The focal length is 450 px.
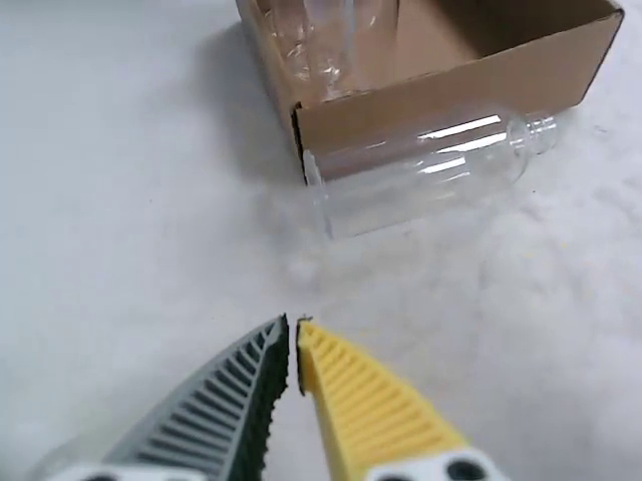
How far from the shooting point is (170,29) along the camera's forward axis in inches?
12.09

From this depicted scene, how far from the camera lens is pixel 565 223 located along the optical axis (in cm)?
21.0

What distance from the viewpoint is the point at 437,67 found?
0.867 feet

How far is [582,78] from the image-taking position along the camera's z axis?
218 mm

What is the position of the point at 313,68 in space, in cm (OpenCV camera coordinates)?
(-0.5, -10.1, 26.4)

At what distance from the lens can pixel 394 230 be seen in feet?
0.701

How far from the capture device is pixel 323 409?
101mm

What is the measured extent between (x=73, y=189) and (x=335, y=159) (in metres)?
0.139

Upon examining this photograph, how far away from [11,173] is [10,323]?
0.092 m

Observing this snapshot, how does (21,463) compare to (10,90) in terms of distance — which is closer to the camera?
(21,463)

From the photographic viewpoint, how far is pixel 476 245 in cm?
20.7

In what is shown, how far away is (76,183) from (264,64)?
0.119 meters

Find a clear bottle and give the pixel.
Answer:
(421, 170)

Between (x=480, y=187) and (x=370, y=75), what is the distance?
9.5cm

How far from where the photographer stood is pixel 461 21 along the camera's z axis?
0.932 ft

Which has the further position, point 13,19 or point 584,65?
point 13,19

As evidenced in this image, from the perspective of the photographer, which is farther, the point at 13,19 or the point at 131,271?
the point at 13,19

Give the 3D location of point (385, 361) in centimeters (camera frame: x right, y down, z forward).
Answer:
(2.6, 4.8, 18.2)
